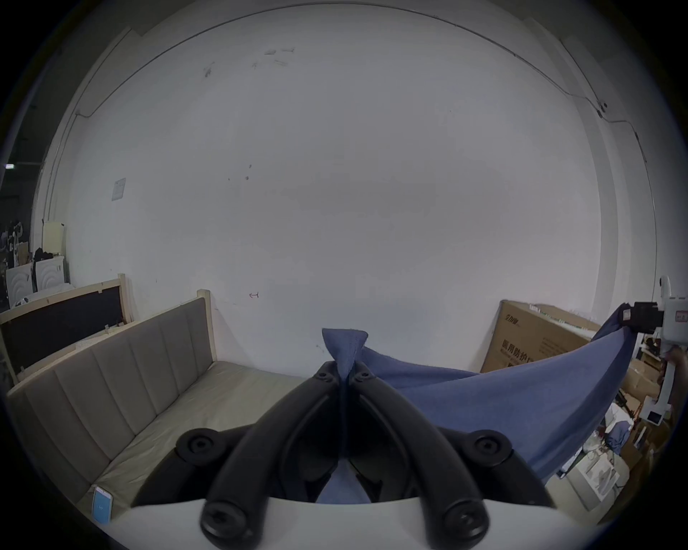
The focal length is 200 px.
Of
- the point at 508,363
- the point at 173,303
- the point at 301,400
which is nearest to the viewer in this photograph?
the point at 301,400

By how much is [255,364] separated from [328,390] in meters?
1.063

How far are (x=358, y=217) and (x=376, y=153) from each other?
309mm

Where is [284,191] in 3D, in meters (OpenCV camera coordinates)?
(-0.261, -0.369, 0.816)

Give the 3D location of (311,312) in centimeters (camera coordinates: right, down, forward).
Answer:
(-14.5, 16.2, 89.2)

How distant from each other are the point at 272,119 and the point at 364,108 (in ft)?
1.456

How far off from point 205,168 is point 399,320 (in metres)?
1.239

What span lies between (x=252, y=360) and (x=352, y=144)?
1160mm

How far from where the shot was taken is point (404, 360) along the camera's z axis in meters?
0.918

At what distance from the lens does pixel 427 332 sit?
35.19 inches

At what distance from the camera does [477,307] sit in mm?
871

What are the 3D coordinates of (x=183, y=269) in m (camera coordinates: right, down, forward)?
(-0.869, -0.033, 0.876)

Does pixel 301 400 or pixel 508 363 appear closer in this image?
pixel 301 400

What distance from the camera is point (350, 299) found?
0.879 metres

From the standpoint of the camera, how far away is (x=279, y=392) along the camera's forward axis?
2.536 feet

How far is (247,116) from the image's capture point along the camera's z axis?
75.8 cm

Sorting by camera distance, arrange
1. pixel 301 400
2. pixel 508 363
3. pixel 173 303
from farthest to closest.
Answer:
pixel 173 303
pixel 508 363
pixel 301 400

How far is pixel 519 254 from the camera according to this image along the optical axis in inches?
32.26

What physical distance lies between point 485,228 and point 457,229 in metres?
0.165

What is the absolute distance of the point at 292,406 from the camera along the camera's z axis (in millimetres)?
66

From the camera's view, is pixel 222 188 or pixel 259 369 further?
pixel 259 369

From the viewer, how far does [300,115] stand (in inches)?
29.88
